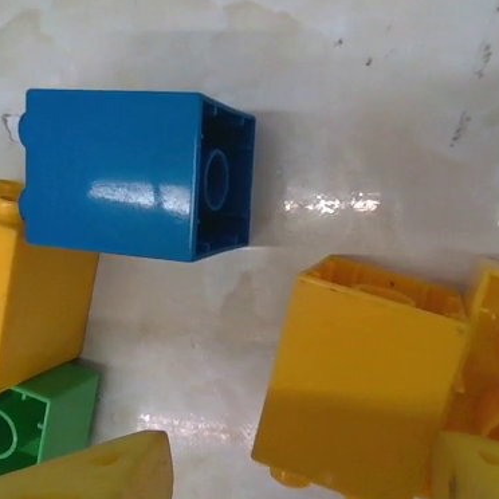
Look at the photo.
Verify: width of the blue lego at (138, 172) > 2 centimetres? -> Yes
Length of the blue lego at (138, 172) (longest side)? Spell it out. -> Five centimetres
